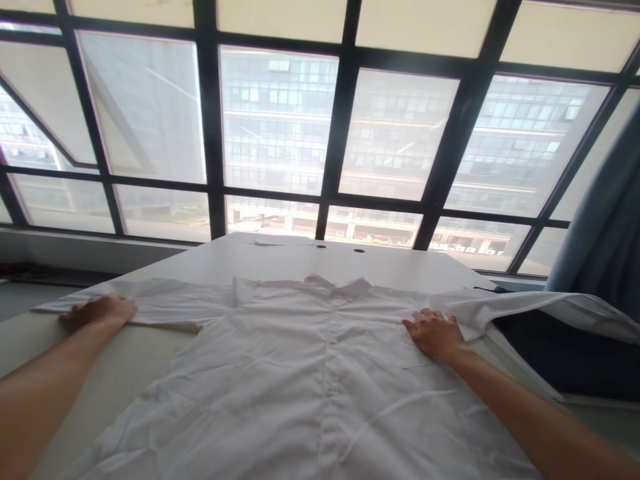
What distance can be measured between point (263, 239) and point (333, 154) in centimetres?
92.3

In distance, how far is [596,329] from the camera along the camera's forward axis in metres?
0.407

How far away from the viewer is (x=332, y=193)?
152.3 centimetres

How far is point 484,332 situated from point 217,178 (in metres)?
1.791

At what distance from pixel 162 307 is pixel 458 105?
2035mm

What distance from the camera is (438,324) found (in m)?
0.399

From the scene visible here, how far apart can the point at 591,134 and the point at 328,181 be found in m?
1.901

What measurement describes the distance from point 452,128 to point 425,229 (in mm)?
907

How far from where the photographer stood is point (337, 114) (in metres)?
1.395

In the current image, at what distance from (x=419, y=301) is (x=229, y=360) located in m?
0.466

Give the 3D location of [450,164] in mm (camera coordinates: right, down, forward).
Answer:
(904, -700, 1418)

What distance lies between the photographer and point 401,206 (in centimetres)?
151.9

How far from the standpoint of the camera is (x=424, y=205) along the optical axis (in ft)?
4.944

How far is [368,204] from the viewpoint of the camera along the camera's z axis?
1510mm

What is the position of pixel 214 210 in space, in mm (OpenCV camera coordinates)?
(-820, -314, 1754)

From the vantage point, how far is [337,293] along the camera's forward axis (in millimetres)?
588

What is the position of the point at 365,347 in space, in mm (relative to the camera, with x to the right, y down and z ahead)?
(87, 270, 393)

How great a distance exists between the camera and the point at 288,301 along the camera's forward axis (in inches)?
21.14
